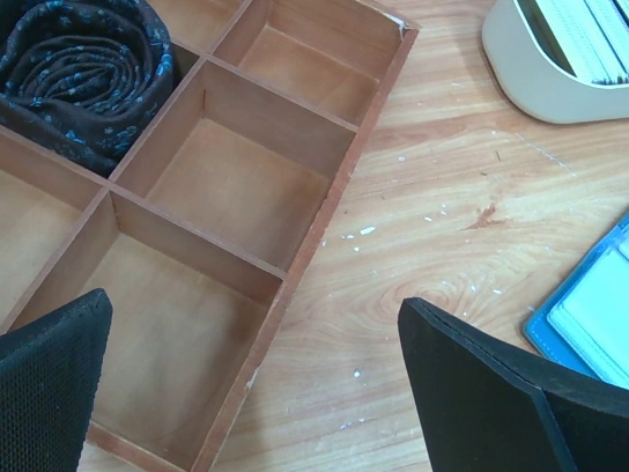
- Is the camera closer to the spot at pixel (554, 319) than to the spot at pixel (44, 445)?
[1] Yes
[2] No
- 2
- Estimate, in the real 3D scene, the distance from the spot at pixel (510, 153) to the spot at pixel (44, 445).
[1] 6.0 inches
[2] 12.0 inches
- 2
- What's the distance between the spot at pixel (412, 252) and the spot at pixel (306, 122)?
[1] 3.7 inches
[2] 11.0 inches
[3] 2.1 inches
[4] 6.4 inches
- 1
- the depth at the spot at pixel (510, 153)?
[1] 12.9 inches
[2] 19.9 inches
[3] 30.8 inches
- 1
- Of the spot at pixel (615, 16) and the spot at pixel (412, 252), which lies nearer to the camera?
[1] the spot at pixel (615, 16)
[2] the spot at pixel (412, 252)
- 2
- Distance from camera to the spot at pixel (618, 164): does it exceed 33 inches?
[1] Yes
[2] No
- 2
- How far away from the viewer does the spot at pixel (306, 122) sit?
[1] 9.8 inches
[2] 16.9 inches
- 1
